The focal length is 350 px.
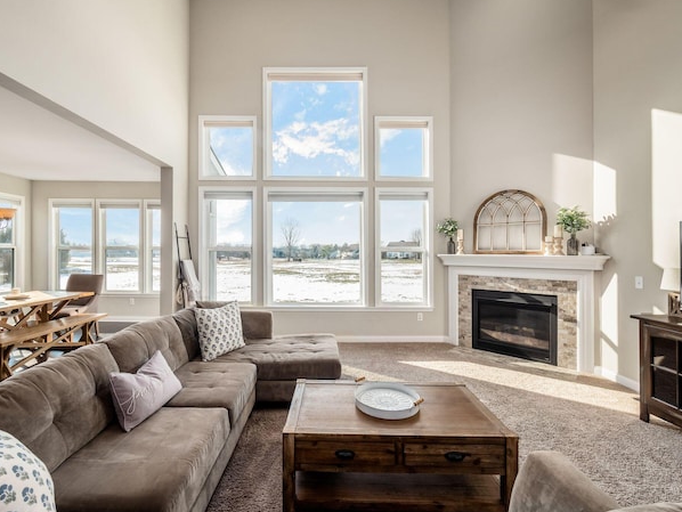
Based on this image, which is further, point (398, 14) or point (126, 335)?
point (398, 14)

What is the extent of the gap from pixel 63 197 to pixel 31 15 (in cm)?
545

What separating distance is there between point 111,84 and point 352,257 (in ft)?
11.2

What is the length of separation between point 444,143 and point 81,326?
5666mm

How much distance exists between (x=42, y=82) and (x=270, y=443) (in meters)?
2.86

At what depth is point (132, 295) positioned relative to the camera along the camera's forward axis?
6.41 meters

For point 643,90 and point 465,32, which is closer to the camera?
point 643,90

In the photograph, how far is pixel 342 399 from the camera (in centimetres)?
216

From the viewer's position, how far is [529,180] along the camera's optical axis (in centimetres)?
440

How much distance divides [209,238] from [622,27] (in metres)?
5.44

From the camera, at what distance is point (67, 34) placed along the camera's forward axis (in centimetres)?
247

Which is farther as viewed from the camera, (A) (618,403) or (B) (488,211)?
(B) (488,211)

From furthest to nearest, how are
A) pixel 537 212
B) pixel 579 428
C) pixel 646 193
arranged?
pixel 537 212 > pixel 646 193 > pixel 579 428

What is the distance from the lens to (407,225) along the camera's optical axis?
507cm

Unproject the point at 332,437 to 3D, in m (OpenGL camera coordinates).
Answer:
(-0.04, -0.92, -1.74)

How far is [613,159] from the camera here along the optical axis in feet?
12.1

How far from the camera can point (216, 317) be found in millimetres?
3116

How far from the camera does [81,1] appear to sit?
8.56 feet

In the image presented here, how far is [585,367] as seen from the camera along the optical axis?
3882 mm

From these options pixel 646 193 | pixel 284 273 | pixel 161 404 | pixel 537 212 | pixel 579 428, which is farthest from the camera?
pixel 284 273

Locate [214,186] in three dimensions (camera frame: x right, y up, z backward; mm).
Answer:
(-1819, 1001, -4939)

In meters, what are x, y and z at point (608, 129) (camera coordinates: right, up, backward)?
(2.87, 1.36, -3.76)

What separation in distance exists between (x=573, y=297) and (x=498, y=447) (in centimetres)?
297
